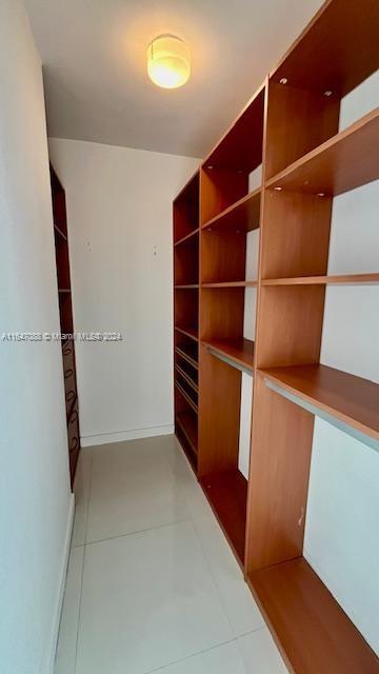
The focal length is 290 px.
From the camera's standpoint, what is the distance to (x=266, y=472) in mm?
1334

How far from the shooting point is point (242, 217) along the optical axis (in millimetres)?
1540

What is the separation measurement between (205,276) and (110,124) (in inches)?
49.3

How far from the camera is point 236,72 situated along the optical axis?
1489 mm

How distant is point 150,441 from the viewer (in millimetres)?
2678

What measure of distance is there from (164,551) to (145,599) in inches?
10.1

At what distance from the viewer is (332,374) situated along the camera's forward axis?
1.16 meters

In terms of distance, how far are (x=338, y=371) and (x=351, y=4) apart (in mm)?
1121

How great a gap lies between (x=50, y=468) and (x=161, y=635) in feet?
2.73

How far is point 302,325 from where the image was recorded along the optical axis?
1.25 m

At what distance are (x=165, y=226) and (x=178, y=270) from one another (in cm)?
39

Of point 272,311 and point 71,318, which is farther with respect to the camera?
point 71,318

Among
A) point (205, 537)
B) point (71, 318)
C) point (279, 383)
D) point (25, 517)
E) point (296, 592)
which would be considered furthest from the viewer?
point (71, 318)

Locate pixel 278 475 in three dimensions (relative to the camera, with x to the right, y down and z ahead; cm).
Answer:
(42, 66, 136)

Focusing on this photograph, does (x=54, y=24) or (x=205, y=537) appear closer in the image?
(x=54, y=24)

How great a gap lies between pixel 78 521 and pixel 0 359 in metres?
1.52

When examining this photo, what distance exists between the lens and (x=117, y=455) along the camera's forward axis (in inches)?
97.1

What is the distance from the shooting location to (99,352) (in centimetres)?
253

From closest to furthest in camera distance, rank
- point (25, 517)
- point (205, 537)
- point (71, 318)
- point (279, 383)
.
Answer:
point (25, 517), point (279, 383), point (205, 537), point (71, 318)

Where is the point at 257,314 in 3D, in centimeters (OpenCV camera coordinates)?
(28, -9, 119)

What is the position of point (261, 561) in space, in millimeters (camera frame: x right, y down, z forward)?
(359, 1118, 1422)

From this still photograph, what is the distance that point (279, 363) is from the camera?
1250mm

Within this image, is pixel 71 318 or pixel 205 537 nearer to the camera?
pixel 205 537
